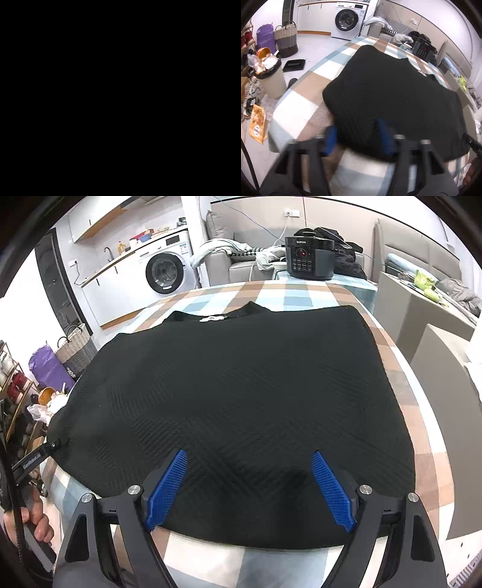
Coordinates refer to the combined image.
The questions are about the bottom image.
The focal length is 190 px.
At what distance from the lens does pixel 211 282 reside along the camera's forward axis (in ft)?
4.461

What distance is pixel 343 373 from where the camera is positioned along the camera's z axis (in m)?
0.176

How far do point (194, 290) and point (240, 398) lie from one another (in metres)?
0.552

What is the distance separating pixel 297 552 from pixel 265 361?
7.58 inches

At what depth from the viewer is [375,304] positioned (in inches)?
26.81

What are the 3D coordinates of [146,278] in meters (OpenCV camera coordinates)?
(-1.072, -1.328, 1.401)

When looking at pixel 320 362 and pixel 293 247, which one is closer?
pixel 320 362

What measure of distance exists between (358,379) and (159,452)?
21.1 centimetres

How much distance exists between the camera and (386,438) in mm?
127

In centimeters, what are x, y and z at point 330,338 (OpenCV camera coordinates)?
(10.7, -8.6, 21.5)

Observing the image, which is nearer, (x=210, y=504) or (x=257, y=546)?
(x=257, y=546)

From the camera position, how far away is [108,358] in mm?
289

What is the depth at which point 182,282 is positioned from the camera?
4.774 feet

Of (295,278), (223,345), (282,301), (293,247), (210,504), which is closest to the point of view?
(210,504)

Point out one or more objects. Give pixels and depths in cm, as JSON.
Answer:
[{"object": "black garment", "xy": [235, 392], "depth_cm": 18.7}, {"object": "checked table", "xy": [301, 289], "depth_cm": 42.6}]

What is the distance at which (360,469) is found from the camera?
0.119 m

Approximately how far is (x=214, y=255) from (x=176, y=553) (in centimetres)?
169.6

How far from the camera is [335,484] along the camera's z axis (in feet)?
0.254
